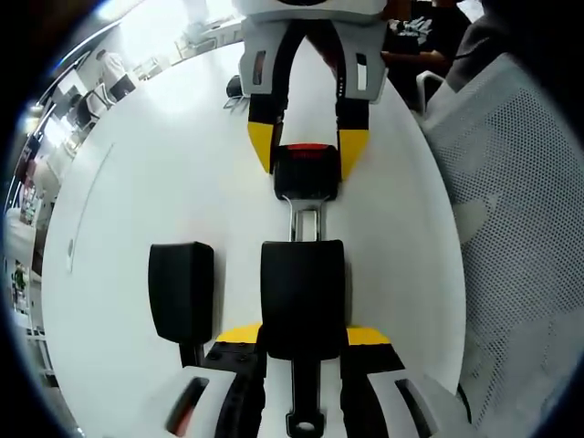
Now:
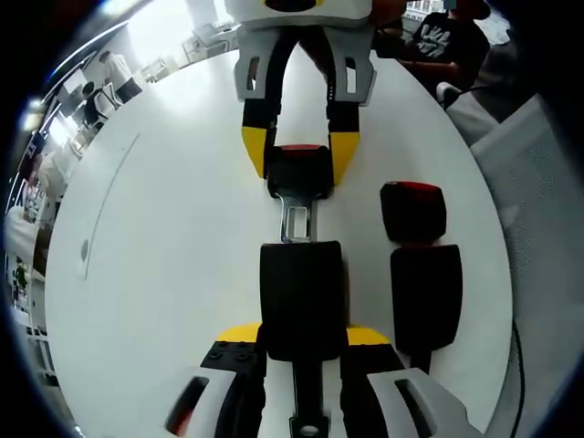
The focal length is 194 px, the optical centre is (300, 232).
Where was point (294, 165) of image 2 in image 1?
moved
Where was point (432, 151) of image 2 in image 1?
hidden
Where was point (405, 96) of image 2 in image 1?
hidden
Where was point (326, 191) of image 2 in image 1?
moved
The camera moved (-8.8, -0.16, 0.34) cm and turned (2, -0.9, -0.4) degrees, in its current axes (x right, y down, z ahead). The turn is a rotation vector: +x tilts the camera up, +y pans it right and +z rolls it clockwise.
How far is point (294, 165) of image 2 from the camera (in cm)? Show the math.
Match in image 1: it moved, so can't triangulate
Depth ≈ 14.1 cm
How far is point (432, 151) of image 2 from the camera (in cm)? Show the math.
Match in image 1: hidden, so can't triangulate
Depth ≈ 16.4 cm
